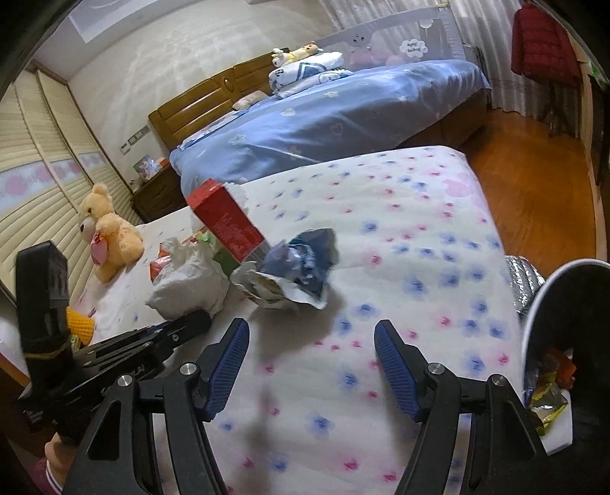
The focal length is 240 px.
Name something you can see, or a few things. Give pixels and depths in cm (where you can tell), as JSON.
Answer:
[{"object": "teddy bear", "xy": [107, 235]}, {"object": "white bag", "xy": [187, 278], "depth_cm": 15.9}]

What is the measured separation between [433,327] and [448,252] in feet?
0.185

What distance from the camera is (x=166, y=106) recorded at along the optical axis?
1.587 meters

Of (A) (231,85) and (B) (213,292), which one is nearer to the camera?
(B) (213,292)

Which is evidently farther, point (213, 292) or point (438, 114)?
point (438, 114)

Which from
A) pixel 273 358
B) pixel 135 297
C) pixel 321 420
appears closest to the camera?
pixel 321 420

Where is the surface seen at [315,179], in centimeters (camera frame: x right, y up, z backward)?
(0.8, 10.2, -28.1)

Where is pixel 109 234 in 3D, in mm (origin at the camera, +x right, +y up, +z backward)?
(-431, 59, -367)

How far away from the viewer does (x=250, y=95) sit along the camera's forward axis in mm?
1917

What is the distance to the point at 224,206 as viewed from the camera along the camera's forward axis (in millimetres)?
170

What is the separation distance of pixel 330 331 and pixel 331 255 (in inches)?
1.88

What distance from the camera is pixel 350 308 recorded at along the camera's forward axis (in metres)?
0.147

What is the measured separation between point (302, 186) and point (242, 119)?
150.4cm

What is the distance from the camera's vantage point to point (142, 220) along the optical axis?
179.9cm

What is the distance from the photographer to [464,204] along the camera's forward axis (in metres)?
0.162

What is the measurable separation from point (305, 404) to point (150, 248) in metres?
0.435

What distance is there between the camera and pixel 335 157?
22.00 inches

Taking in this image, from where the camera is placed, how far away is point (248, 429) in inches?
4.51
